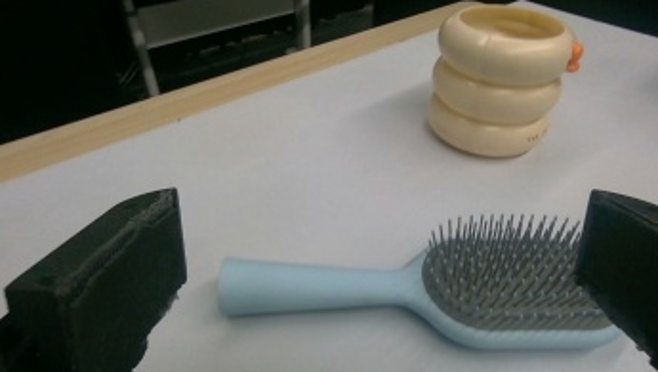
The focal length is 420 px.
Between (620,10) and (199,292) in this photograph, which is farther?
(620,10)

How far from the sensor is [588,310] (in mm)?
205

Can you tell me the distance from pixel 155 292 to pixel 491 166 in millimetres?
308

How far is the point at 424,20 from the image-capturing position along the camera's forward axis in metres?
0.647

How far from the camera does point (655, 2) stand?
0.601 meters

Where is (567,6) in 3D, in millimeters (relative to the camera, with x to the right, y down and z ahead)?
(434, -327, 727)

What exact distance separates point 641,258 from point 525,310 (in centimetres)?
14.7

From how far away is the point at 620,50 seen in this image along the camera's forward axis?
0.531 m

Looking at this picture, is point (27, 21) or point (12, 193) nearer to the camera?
point (12, 193)

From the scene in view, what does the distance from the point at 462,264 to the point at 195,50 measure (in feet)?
6.794

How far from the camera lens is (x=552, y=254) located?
228 mm

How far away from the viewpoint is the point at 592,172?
1.084ft

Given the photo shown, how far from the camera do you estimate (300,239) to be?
0.901 ft

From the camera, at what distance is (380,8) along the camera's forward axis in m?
1.580

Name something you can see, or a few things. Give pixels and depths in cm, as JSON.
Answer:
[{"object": "bristles", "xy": [512, 258], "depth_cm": 22.8}]

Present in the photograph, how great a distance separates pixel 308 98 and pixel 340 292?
0.244m

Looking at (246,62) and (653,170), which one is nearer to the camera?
(653,170)

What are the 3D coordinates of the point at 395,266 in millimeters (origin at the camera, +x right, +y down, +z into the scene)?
(42, 50, 258)
